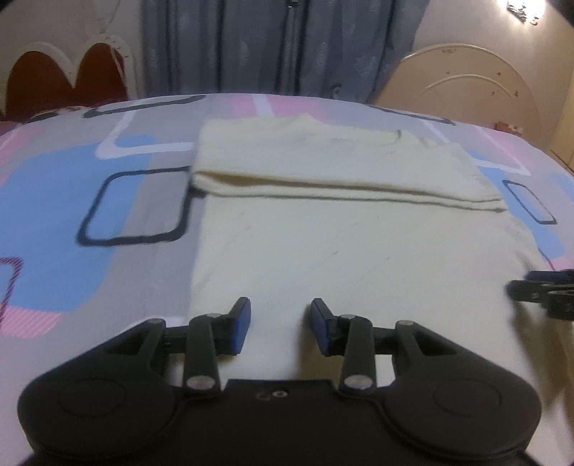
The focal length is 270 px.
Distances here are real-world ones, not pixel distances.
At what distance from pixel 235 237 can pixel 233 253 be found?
0.015 metres

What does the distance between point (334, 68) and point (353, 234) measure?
45.46 inches

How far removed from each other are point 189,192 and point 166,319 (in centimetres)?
12.0

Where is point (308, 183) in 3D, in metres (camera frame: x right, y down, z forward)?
(0.024, -0.050, 0.227)

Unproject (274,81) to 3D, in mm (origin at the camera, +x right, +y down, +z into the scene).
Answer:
(-28, -760, 1100)

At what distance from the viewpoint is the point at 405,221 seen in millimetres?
207

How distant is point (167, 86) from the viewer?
3.329 feet

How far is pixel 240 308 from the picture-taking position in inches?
4.78

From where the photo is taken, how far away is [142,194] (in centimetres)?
21.2

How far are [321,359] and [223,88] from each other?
125.1cm

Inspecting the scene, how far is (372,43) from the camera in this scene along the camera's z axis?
0.928 meters

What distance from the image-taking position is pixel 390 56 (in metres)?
0.942

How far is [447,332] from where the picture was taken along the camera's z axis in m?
0.137

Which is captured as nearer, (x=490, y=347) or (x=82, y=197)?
(x=490, y=347)

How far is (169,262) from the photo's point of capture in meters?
0.164

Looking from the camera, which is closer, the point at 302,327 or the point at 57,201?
the point at 302,327

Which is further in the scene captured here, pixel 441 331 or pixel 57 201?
pixel 57 201
